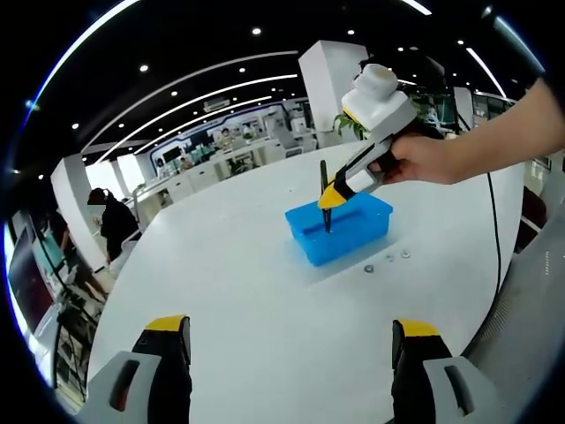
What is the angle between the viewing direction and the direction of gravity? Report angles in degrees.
63

